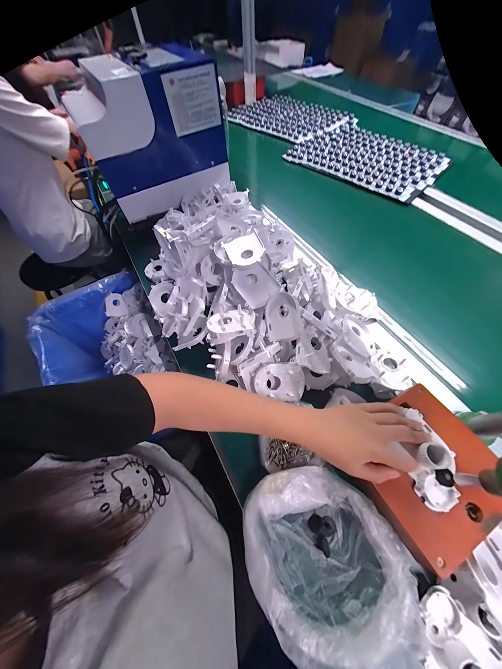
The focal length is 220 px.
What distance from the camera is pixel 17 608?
131mm

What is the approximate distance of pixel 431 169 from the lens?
695mm

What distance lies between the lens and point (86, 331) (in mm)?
775

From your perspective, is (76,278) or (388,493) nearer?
(388,493)

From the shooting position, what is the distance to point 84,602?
160mm

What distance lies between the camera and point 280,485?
291 millimetres

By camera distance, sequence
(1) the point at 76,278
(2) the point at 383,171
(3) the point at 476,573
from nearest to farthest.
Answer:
1. (3) the point at 476,573
2. (2) the point at 383,171
3. (1) the point at 76,278

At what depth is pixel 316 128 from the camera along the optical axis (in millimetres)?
853

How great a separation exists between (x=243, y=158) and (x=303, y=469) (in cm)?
123.7

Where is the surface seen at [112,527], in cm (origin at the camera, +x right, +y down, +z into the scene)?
(-12.2, 17.0, 19.5)

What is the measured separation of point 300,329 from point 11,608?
0.36 meters

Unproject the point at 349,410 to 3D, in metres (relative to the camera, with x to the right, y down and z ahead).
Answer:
(0.129, 0.099, 0.292)

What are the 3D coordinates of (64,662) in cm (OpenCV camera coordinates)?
(-11.5, 20.3, 13.8)

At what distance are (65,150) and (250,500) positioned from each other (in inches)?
41.35

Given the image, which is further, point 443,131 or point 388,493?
point 443,131

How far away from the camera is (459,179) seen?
0.94 metres

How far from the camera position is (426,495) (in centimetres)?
25.6

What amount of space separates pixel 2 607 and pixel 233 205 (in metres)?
0.70

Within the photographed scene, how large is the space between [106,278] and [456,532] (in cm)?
93.4

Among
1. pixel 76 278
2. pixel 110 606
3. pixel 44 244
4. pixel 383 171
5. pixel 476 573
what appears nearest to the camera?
pixel 110 606

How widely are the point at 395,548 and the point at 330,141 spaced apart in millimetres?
1093

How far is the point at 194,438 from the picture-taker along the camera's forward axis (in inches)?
19.39

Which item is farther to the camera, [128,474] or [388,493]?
[388,493]
